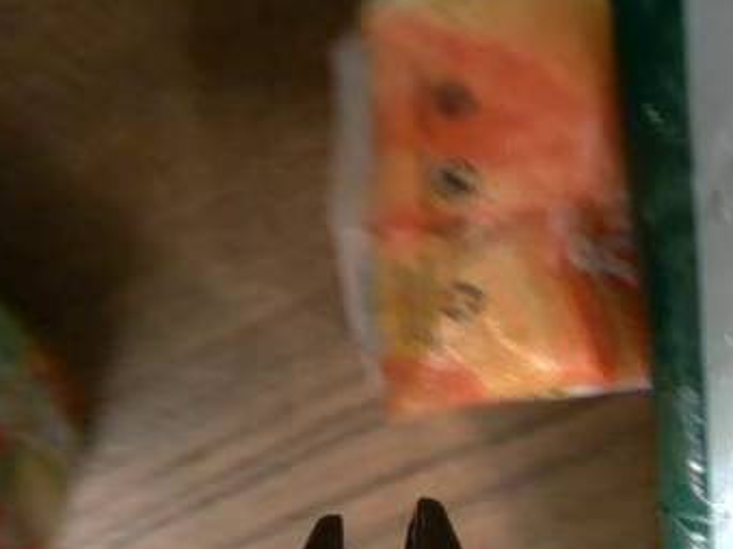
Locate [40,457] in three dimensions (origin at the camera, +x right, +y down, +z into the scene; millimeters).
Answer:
(-50, 28, 105)

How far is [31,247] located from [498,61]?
0.070 m

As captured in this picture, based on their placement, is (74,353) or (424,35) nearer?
(424,35)

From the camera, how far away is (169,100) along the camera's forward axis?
9.6 centimetres

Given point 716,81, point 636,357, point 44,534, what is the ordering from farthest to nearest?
point 44,534, point 636,357, point 716,81

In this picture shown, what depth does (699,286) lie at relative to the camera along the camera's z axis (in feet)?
0.254

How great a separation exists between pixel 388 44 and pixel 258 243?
42 millimetres

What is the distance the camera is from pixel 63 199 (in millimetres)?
99

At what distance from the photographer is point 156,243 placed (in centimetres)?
10.2

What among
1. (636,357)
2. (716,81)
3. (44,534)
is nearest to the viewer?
(716,81)

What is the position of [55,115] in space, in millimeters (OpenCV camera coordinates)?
(-42, -21, 95)

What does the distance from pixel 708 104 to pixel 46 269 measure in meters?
0.087

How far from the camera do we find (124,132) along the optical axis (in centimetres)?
9.7

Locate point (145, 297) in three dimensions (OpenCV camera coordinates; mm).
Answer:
(-33, 3, 104)

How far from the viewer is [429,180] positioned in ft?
0.247

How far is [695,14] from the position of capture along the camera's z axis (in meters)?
0.064

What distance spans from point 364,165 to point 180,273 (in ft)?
0.130

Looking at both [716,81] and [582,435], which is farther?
[582,435]

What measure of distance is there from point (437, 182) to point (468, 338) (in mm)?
20

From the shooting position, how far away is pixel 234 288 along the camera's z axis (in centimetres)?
10.6

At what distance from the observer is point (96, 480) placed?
0.113 metres

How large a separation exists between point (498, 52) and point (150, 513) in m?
0.092
